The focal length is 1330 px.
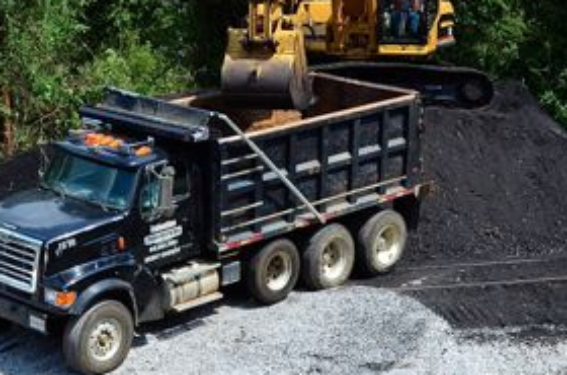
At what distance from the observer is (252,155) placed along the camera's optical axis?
17013mm

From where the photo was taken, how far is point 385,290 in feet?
60.6

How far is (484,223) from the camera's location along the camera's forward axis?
69.6ft

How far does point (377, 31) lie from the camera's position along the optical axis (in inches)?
943

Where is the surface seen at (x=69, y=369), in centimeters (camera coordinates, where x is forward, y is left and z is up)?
(1576, 254, -217)

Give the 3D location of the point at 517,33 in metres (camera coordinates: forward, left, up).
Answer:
(29.06, -5.06, 3.34)

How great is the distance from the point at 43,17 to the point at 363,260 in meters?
10.0

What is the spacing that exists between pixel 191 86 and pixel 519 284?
12.1 metres

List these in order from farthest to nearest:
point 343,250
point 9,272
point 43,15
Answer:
point 43,15 → point 343,250 → point 9,272

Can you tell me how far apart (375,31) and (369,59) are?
0.82m

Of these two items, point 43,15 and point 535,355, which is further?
point 43,15

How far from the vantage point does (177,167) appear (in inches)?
651

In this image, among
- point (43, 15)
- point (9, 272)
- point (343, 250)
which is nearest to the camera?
point (9, 272)

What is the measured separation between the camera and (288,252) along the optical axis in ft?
58.6

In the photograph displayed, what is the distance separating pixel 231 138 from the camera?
16697 mm

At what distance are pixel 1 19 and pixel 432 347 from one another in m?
12.8

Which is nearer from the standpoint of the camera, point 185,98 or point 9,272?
point 9,272

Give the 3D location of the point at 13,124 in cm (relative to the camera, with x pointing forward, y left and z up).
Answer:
(2637, 541, 125)

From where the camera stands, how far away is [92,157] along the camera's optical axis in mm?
16240

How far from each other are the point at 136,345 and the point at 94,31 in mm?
17494

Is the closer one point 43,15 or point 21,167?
point 21,167

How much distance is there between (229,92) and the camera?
748 inches

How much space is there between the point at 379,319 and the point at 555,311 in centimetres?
240
